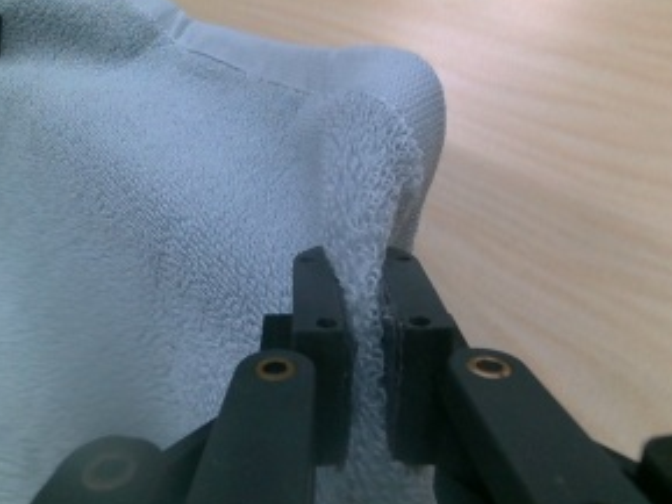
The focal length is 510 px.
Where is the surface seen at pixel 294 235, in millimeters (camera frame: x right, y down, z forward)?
(-13, -5, 149)

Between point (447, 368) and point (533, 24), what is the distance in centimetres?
24.8

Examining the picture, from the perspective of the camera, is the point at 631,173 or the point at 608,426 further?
the point at 631,173

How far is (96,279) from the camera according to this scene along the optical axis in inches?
6.79

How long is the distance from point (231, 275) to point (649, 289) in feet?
0.430

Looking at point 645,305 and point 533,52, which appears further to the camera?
point 533,52

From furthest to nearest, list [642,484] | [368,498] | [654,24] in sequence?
[654,24]
[368,498]
[642,484]

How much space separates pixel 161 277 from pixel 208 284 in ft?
0.070

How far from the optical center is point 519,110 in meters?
0.226

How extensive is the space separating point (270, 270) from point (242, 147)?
0.204 ft

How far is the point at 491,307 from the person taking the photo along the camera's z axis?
0.554ft

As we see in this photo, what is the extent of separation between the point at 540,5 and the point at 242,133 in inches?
7.43

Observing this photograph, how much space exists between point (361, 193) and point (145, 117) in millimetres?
132

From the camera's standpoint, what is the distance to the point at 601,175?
0.197 meters

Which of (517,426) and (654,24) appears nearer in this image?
(517,426)

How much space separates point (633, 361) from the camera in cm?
15.2

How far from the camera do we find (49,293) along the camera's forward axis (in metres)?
0.176

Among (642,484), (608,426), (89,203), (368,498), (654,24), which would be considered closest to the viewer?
(642,484)

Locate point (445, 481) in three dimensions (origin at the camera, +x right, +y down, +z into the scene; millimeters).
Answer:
(16, 34, 75)

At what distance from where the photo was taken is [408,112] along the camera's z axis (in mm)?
129

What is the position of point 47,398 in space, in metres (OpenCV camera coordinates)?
(-0.091, 0.046, 0.153)

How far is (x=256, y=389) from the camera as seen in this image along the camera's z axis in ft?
0.215

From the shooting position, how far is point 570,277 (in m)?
0.171
